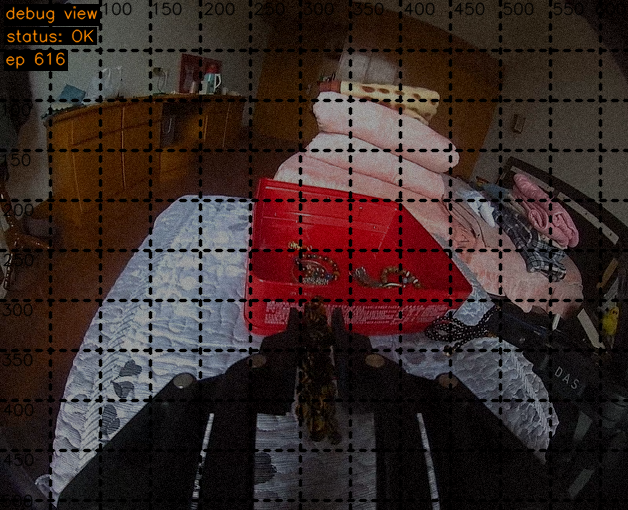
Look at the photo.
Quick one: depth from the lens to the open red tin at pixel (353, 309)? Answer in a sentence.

I'd estimate 8.2 in.

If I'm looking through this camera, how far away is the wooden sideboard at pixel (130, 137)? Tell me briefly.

Approximately 40.9 in.

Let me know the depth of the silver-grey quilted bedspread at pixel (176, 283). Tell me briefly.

Roughly 9.1 in.

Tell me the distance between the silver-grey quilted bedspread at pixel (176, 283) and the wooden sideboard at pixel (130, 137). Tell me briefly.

Somewhere around 60.0 in.

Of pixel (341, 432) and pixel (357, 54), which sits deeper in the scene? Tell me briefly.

Looks like pixel (357, 54).

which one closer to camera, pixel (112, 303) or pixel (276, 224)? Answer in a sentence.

Pixel (112, 303) is closer to the camera.

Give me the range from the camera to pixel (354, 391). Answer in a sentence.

It's 2.8 in away.

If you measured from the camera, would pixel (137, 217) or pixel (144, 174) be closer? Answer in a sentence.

It's pixel (137, 217).

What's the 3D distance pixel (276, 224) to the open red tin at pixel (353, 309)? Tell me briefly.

Around 8.6 in.

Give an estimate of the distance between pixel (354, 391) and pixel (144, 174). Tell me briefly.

~73.3 in

